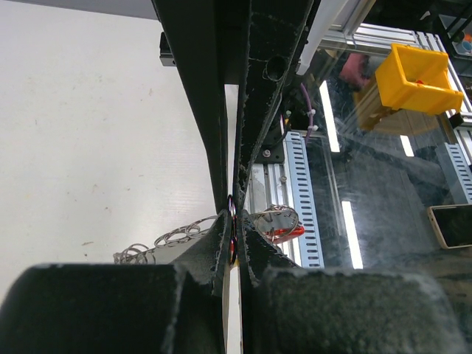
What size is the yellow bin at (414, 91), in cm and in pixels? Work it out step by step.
Physical size: about 16.4 cm
Edge pixels: (375, 73), (449, 84)
Size in pixels = sqrt((449 - 375)^2 + (84 - 73)^2) = 75 px
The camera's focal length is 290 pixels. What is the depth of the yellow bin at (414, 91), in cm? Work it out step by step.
Distance = focal length * physical size / size in pixels = 290 * 16.4 / 75 = 63.4 cm
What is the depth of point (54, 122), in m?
0.481
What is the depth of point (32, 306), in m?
0.031
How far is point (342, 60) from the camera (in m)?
0.687
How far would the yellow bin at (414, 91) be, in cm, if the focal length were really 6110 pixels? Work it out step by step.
Distance = focal length * physical size / size in pixels = 6110 * 16.4 / 75 = 1336.1 cm
